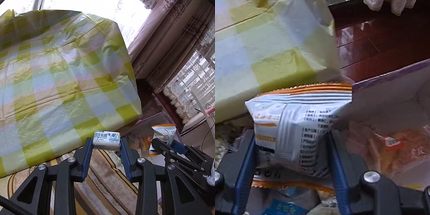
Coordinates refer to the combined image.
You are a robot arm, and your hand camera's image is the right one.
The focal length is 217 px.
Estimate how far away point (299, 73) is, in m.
0.22
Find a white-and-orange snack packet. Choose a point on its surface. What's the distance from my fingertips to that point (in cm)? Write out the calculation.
Where the fingertips would meet: at (294, 141), depth ≈ 12.9 cm
White-and-orange snack packet: at (297, 129), depth ≈ 10.0 cm
Forward = object depth − fingertip depth = 10.0 − 12.9 = -2.9 cm
Right of the fingertips ≈ 0.1 cm
Down from the fingertips ≈ -1.4 cm
Distance = √(forward² + right² + down²) = √((-2.9)² + 0.1² + (-1.4)²) = 3.2 cm
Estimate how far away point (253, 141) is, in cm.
10.8
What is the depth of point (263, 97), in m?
0.12
